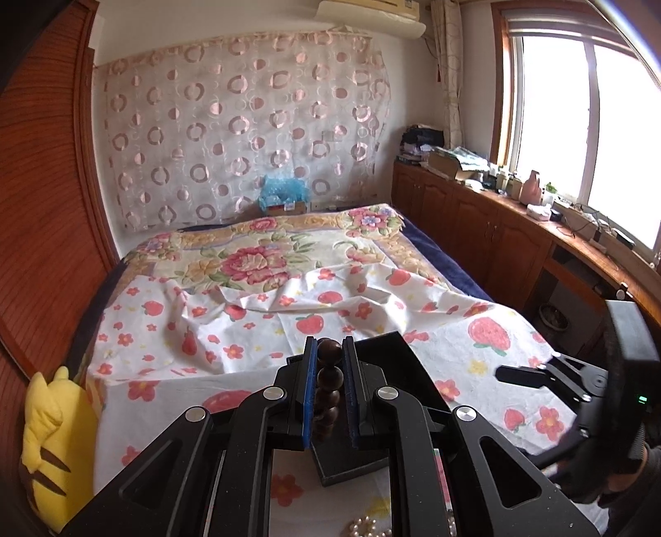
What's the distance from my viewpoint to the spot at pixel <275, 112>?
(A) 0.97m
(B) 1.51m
B

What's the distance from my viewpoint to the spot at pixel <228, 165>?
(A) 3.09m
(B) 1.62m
B

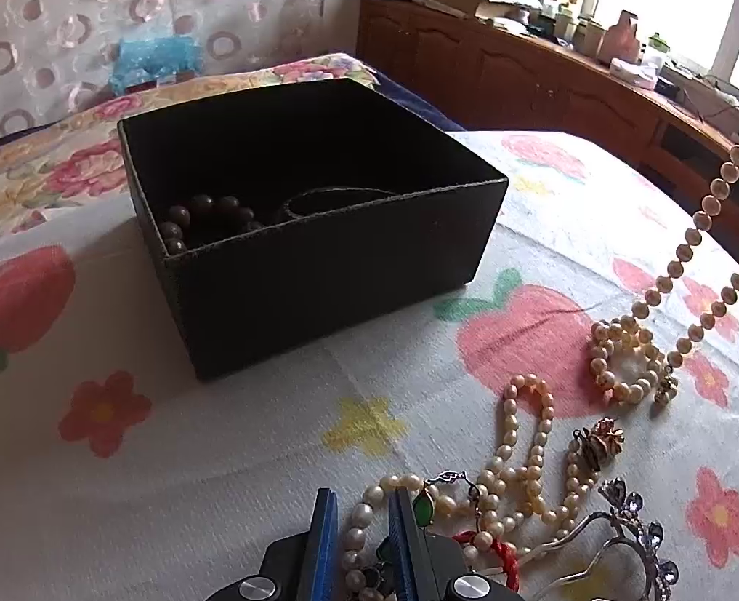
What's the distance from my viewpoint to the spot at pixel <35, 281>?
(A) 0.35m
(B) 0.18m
B

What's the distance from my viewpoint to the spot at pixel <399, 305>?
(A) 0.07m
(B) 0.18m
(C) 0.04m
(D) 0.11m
B

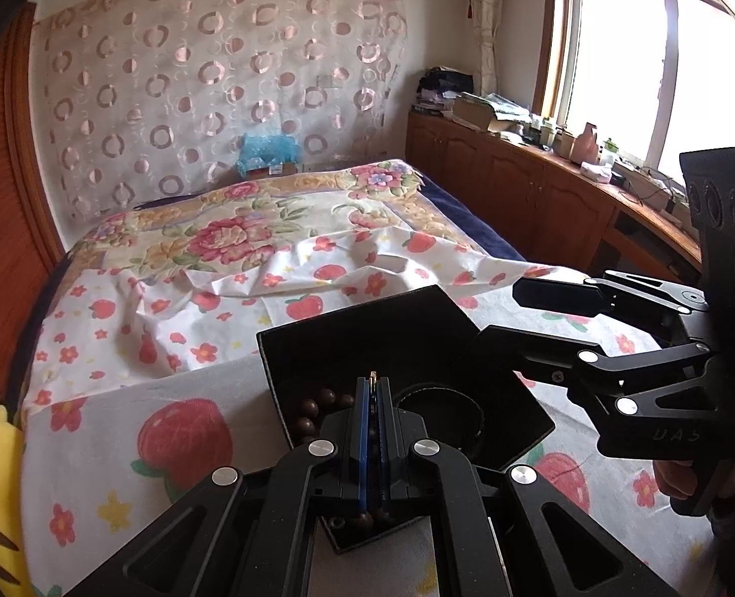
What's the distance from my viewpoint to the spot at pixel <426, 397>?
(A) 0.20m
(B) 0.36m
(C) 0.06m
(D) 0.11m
A

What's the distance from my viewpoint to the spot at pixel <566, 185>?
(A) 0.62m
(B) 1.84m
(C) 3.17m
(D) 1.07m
D

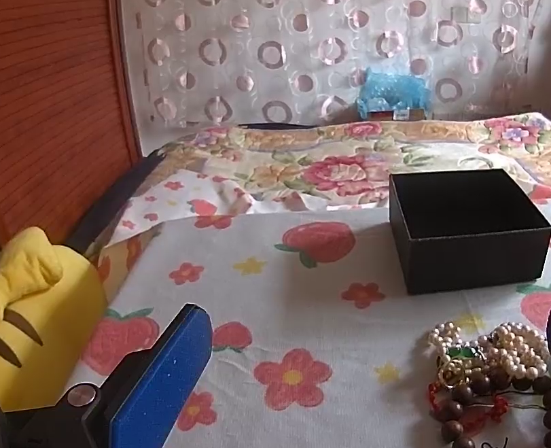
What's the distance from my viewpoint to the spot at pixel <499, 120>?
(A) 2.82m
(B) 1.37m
B

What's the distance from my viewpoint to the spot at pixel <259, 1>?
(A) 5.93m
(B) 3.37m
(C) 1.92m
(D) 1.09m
C

